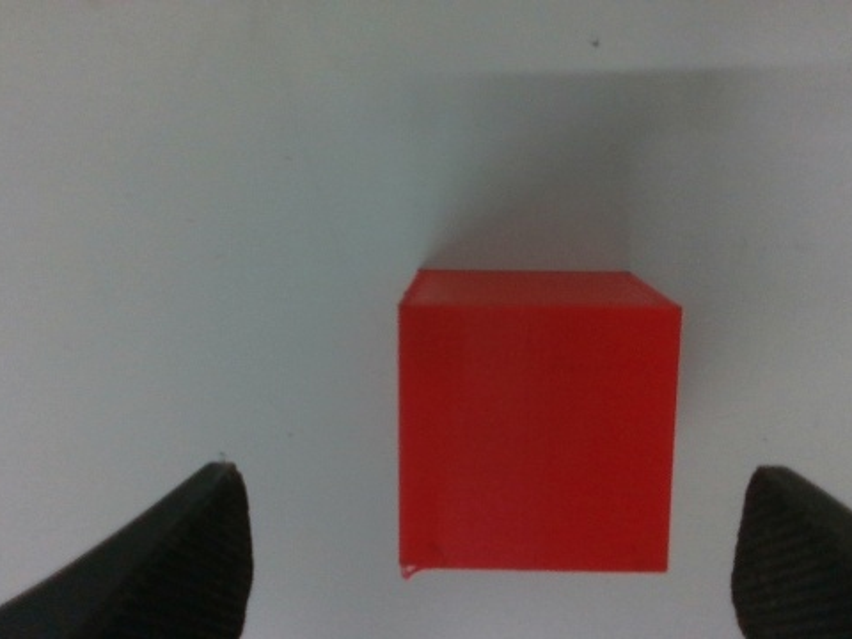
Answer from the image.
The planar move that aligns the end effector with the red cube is 0.9 cm to the right and 0.2 cm up.
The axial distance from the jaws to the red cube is 3.0 cm.
